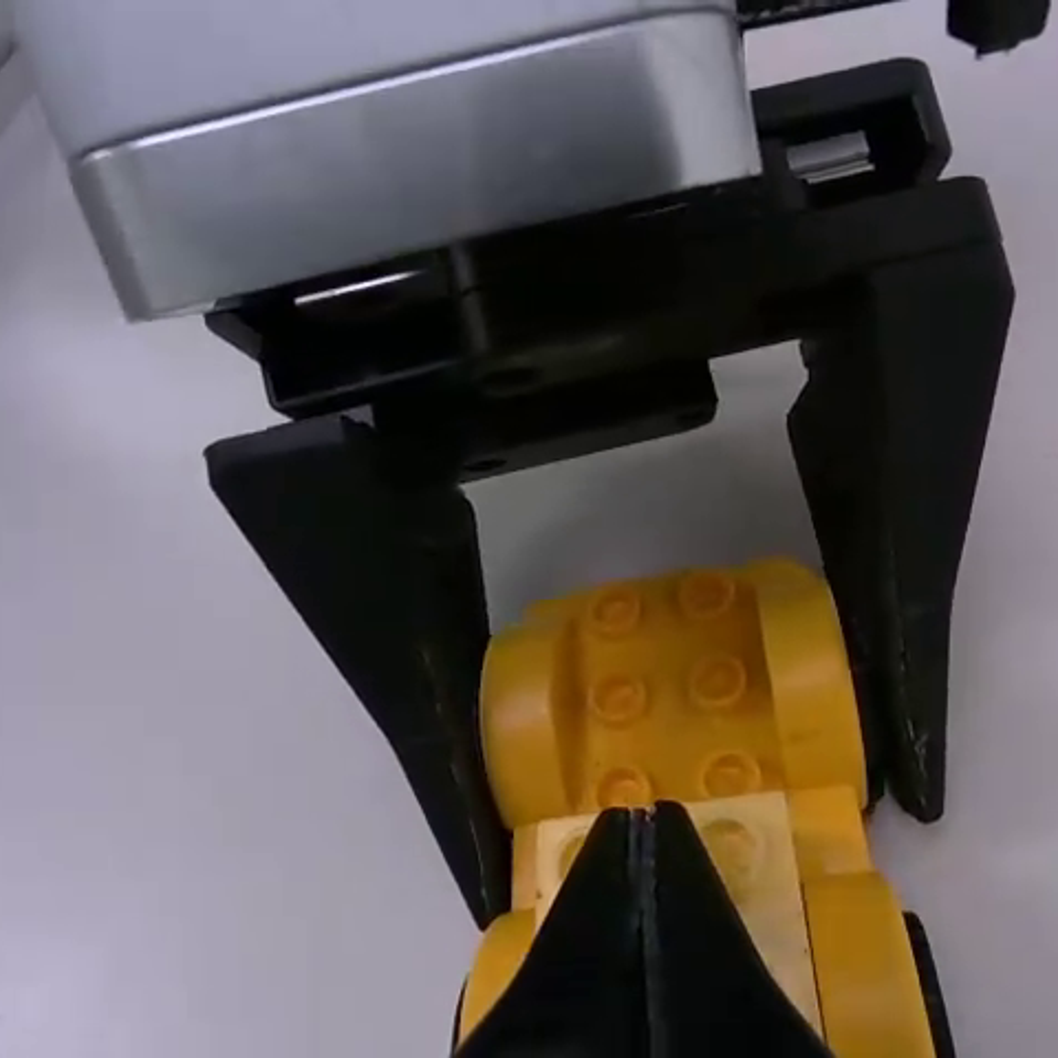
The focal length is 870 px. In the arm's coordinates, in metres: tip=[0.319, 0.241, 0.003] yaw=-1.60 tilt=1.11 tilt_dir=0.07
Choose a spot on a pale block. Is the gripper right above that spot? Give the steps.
Pale block: at (759, 847)
Going straight down, the gripper lands at: (704, 944)
Error right in the image ≈ 0.012 m
Error up in the image ≈ 0.004 m
Image right, in the arm's axes = (cos(yaw), sin(yaw)) = (cos(-1.60), sin(-1.60)) = (-0.029, -1.000)
Image up, in the arm's axes = (-sin(yaw), cos(yaw)) = (1.000, -0.029)
Move = error right * image right + error up * image up = 0.012 * (-0.029, -1.000) + 0.004 * (1.000, -0.029) = (0.004, -0.012) m
Goal = tip + move = (0.319, 0.241) + (0.004, -0.012) = (0.323, 0.229) m
Length of the move = sqrt(0.004^2 + (-0.012)^2) = 0.013 m
Lined up (within 0.02 m)? 0.013 < 0.02, so yes
